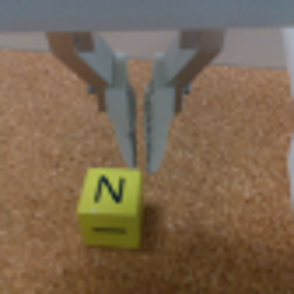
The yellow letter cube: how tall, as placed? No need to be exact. 4 centimetres
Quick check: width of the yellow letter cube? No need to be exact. 3 centimetres
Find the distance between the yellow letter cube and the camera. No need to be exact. 21 centimetres
